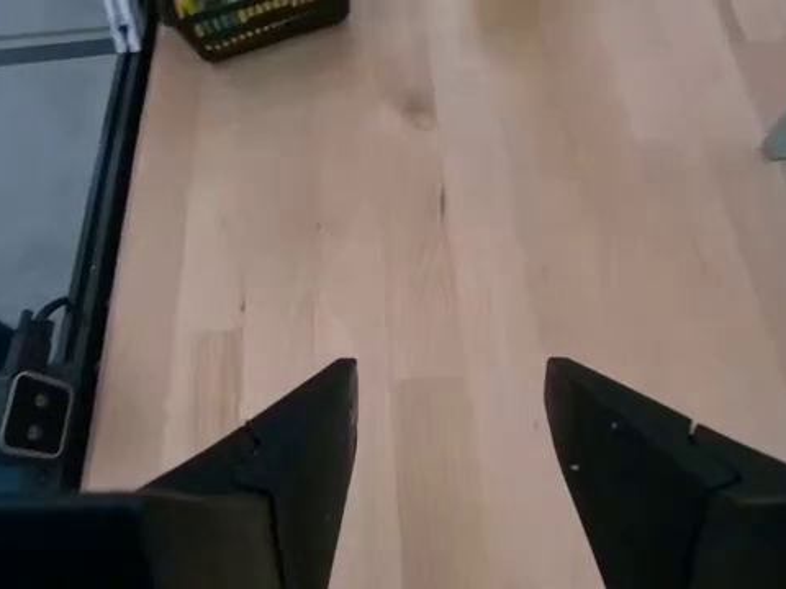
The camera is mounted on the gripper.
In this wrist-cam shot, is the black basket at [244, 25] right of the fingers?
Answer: Nope.
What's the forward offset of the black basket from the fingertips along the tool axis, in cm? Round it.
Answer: 37
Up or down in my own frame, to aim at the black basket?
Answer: up
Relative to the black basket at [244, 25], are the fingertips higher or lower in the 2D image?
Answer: Lower.
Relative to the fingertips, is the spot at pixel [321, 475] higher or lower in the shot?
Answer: Lower.
